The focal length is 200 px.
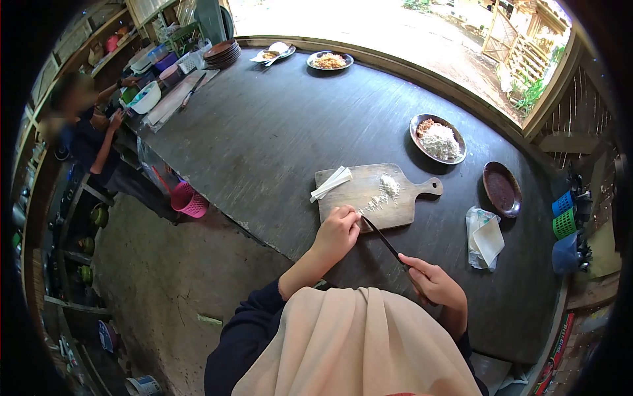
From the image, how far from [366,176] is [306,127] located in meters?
0.231

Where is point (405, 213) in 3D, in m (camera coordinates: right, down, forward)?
(0.195, 0.018, 0.428)

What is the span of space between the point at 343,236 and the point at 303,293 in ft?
0.422

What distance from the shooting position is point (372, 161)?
50.0 centimetres

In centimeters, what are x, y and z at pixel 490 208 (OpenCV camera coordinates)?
(50.0, 0.8, 43.5)

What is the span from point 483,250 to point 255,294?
0.549 m

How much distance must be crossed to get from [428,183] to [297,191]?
32.7cm

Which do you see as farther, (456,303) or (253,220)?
(253,220)

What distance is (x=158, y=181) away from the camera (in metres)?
1.131

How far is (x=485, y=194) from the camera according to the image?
1.477 feet

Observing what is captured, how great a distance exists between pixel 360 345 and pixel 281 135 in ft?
1.744

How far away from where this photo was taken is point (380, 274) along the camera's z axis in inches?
15.66

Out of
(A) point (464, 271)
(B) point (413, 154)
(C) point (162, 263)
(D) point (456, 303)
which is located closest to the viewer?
(D) point (456, 303)

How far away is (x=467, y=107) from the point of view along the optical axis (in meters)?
0.578

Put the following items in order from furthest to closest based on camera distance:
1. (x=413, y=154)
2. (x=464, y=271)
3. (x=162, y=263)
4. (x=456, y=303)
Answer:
(x=162, y=263)
(x=413, y=154)
(x=464, y=271)
(x=456, y=303)

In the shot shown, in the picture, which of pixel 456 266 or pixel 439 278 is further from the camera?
pixel 456 266

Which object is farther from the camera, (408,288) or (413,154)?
(413,154)

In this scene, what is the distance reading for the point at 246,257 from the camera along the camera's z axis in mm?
1376

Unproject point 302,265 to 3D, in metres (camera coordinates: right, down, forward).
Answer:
(-0.031, 0.112, 0.367)

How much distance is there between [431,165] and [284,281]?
1.511ft

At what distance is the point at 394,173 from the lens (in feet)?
1.528

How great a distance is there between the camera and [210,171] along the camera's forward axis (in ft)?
1.719

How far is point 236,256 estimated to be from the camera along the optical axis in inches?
54.04
